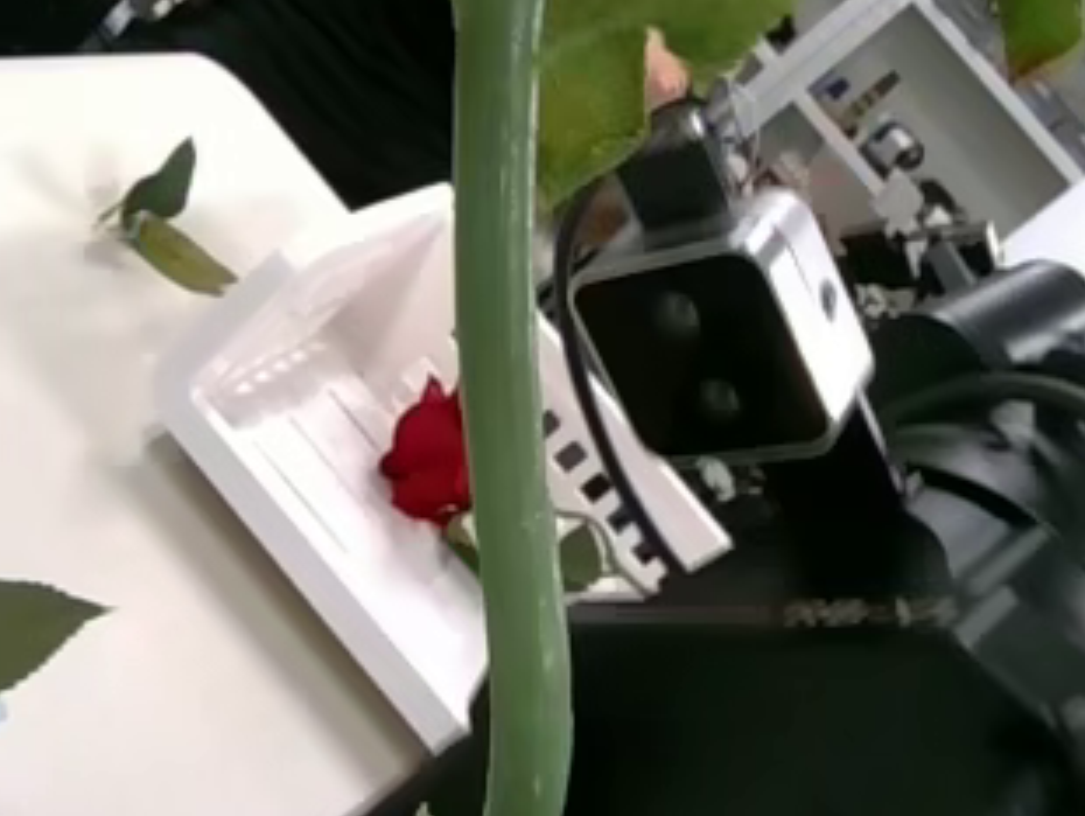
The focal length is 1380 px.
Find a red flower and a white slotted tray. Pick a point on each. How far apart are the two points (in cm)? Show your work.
Red flower: pixel (425, 464), depth ≈ 77.5 cm
White slotted tray: pixel (292, 393), depth ≈ 77.2 cm
Offset across the image ≈ 8.4 cm
Depth offset = 77.5 - 77.2 = 0.3 cm
Total distance = sqrt(offset across the image^2 + depth offset^2) = sqrt(8.4^2 + 0.3^2) = 8.4 cm
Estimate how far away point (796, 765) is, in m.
0.217
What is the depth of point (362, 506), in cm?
75.0
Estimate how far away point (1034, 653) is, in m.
0.211
